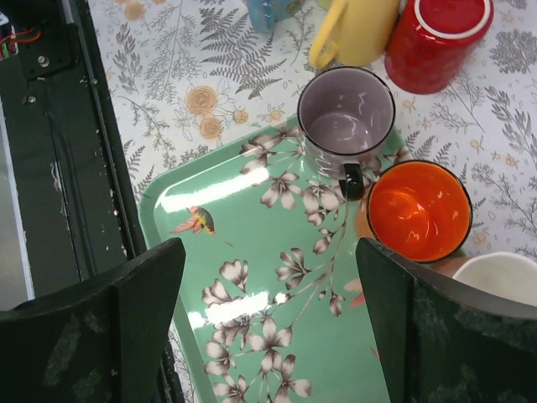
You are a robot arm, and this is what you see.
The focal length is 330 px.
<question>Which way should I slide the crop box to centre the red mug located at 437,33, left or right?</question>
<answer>right</answer>
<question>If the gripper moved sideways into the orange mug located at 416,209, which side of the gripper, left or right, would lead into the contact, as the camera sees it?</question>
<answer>right</answer>
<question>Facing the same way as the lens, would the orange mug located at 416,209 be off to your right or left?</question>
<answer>right</answer>
